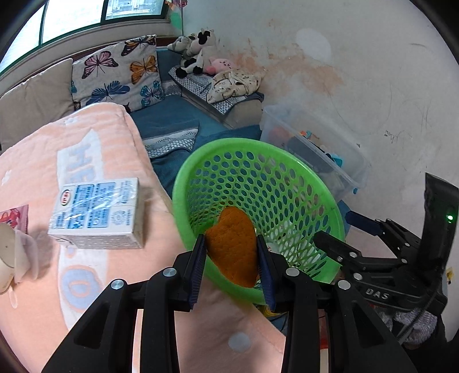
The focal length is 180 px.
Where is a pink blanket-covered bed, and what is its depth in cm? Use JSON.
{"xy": [109, 138], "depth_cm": 25.2}
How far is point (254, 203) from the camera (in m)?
0.412
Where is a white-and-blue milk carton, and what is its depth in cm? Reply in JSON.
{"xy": [97, 212], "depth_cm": 13.1}
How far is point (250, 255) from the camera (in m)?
0.105
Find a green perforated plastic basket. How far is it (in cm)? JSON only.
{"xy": [258, 184], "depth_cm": 37.2}
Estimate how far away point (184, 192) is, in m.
0.199
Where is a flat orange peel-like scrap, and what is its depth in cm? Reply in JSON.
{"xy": [232, 247], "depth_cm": 10.6}
